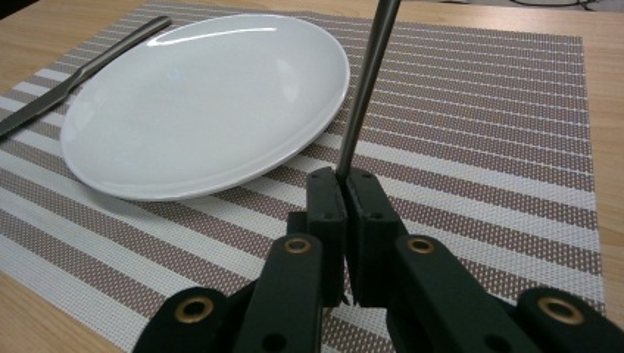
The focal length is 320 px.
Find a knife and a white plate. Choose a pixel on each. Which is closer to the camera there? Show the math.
Knife: pixel (40, 106), depth ≈ 25.7 cm
White plate: pixel (209, 105), depth ≈ 23.2 cm
Compare the depths: 23.2 < 25.7
Answer: white plate
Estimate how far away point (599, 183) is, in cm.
15.8
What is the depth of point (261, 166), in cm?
16.7
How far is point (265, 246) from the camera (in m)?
0.159
